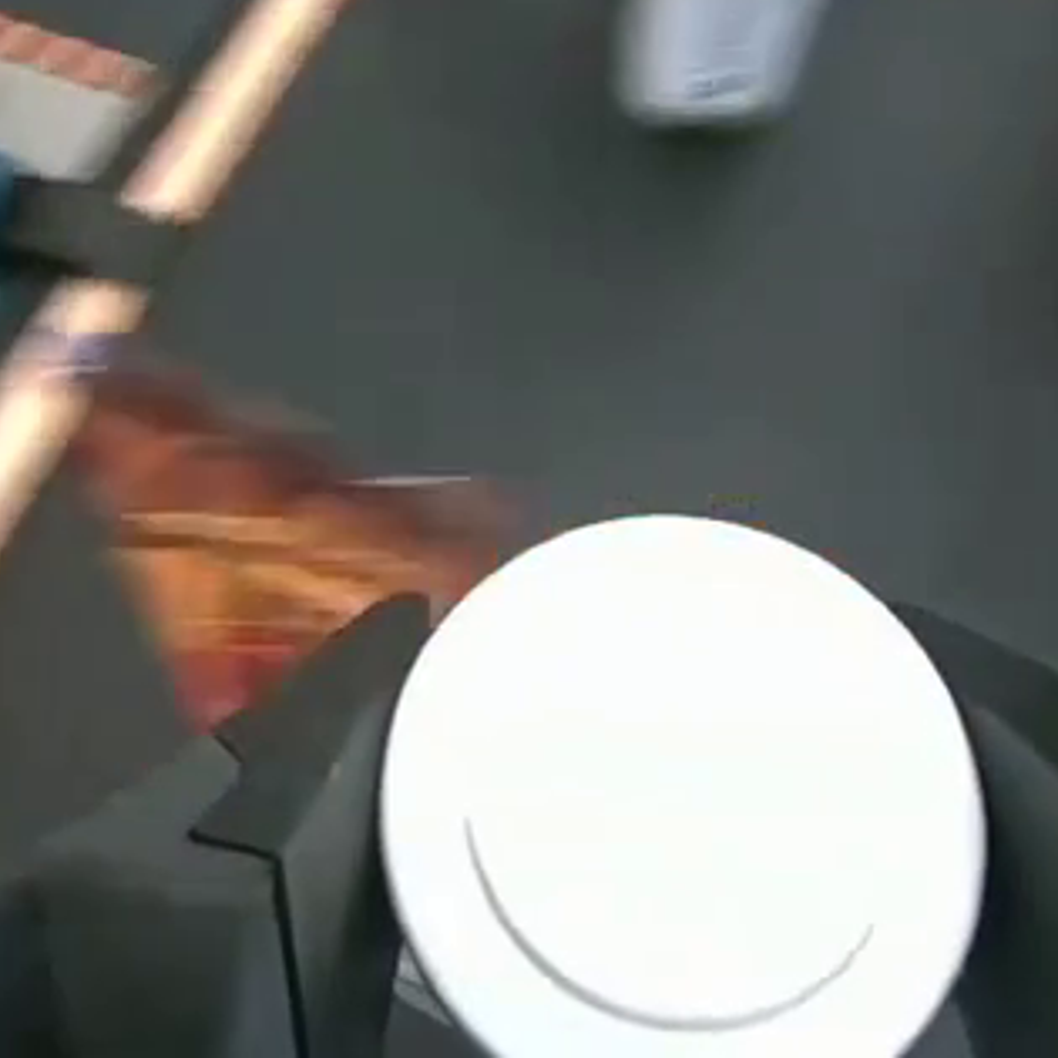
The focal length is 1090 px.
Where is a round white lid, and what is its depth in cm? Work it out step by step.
Pixel: (680, 807)
Edge pixels: (384, 787), (975, 787)
Apparent span = 975 - 384 = 591 px
Real span ≈ 4.3 cm
Depth = focal length × real span / apparent span = 1090 × 4.3 / 591 = 7.9 cm
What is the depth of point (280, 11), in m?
0.372
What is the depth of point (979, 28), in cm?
39.4
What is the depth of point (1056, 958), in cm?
7.1
